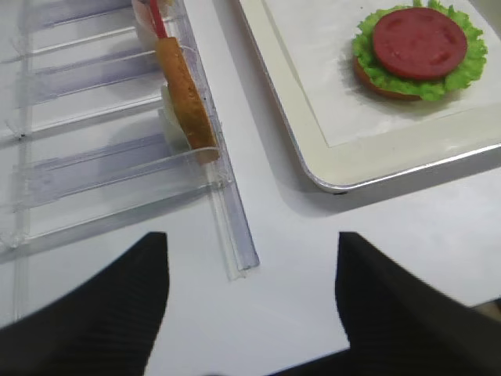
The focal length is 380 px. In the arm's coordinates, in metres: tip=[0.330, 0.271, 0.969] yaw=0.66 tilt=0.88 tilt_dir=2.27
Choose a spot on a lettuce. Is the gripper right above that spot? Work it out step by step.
Lettuce: pixel (468, 72)
Where the gripper would land: (261, 325)
Error right in the picture ~ 0.184 m
Error up in the picture ~ 0.201 m
Picture right, in the arm's axes = (cos(yaw), sin(yaw)) = (cos(0.66), sin(0.66)) = (0.790, 0.613)
Picture up, in the arm's axes = (-sin(yaw), cos(yaw)) = (-0.613, 0.790)
Move = error right * picture right + error up * picture up = 0.184 * (0.790, 0.613) + 0.201 * (-0.613, 0.790) = (0.022, 0.272) m
Target = tip + move = (0.330, 0.271) + (0.022, 0.272) = (0.352, 0.543) m
Distance to move = sqrt(0.022**2 + 0.272**2) = 0.273 m
Lined up (within 0.02 m)? 0.273 >= 0.02, so no
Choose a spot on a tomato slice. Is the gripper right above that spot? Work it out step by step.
Tomato slice: pixel (419, 45)
Where the gripper would land: (261, 325)
Error right in the picture ~ 0.146 m
Error up in the picture ~ 0.229 m
Picture right, in the arm's axes = (cos(yaw), sin(yaw)) = (cos(0.66), sin(0.66)) = (0.790, 0.613)
Picture up, in the arm's axes = (-sin(yaw), cos(yaw)) = (-0.613, 0.790)
Move = error right * picture right + error up * picture up = 0.146 * (0.790, 0.613) + 0.229 * (-0.613, 0.790) = (-0.025, 0.270) m
Target = tip + move = (0.330, 0.271) + (-0.025, 0.270) = (0.305, 0.541) m
Distance to move = sqrt((-0.025)**2 + 0.270**2) = 0.271 m
Lined up (within 0.02 m)? 0.271 >= 0.02, so no
